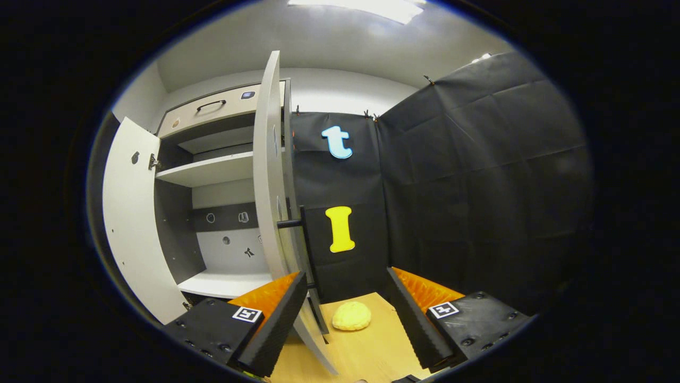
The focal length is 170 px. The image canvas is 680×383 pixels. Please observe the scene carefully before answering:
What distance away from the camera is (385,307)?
0.67 metres

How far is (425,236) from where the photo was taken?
895mm

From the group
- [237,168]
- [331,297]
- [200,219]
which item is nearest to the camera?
[237,168]

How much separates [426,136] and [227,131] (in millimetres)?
1009

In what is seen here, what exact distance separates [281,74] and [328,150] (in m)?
1.31

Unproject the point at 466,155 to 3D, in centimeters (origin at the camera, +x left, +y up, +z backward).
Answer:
(-61.1, 22.4, -64.6)

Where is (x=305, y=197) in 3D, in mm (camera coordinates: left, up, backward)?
(226, -10, -1063)

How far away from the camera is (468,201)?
65.3 cm

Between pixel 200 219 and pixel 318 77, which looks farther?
pixel 318 77

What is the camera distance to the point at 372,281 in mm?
1062

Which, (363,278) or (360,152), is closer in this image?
(363,278)

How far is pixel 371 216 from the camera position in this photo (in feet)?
3.75

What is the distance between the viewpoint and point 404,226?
1.06 m

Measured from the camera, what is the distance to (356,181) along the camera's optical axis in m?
1.17

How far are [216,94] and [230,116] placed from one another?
0.17 meters

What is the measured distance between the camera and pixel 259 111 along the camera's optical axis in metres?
0.17

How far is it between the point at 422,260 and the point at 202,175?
3.983 ft

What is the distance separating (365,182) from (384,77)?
1.95m

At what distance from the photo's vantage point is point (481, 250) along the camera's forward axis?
563 millimetres

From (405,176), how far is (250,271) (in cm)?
105.4

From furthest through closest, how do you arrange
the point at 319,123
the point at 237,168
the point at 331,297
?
the point at 319,123, the point at 331,297, the point at 237,168

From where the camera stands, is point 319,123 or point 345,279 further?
point 319,123

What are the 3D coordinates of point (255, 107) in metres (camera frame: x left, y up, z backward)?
(0.264, 0.307, -0.412)
